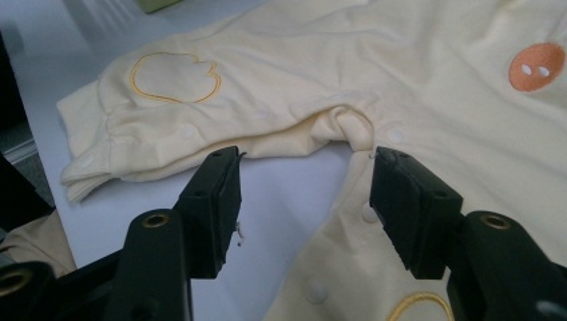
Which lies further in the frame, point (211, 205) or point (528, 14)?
point (528, 14)

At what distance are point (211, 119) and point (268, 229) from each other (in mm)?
89

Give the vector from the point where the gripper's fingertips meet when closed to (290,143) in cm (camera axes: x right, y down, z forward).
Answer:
(-0.3, -1.8, 9.9)

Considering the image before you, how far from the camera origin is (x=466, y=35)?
0.244 m

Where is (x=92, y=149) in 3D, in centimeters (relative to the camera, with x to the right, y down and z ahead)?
(-13.7, -0.8, 20.8)

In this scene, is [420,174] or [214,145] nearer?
[420,174]

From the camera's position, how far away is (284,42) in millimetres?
254

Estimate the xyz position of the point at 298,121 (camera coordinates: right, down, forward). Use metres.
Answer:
(0.011, -0.028, 0.210)

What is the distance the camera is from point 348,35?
252 mm

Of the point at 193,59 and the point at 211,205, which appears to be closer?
the point at 211,205

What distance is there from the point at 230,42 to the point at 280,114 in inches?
3.84

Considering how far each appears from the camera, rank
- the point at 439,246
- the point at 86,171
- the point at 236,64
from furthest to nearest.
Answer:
the point at 236,64 > the point at 86,171 > the point at 439,246

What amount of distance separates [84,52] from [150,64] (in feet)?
0.276

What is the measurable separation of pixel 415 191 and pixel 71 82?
30.6cm

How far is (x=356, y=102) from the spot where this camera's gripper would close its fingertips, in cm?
11.9

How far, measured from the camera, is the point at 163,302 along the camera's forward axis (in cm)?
4.8

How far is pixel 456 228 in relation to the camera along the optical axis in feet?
0.231

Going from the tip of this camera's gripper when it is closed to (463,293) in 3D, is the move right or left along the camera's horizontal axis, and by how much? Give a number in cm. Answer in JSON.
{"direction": "right", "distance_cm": 3.2}

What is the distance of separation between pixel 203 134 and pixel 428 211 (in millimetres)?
167

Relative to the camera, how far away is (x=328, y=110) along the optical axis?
8.34 inches

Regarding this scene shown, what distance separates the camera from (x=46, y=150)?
0.743 ft

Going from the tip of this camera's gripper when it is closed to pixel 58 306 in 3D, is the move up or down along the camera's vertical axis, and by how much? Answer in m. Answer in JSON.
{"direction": "down", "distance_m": 0.024}

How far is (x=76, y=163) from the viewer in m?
0.204

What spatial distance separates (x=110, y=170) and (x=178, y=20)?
0.176 meters

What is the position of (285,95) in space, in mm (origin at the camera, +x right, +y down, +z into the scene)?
(2, -50, 227)

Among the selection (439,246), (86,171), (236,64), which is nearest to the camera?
(439,246)

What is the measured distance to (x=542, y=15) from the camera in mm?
245
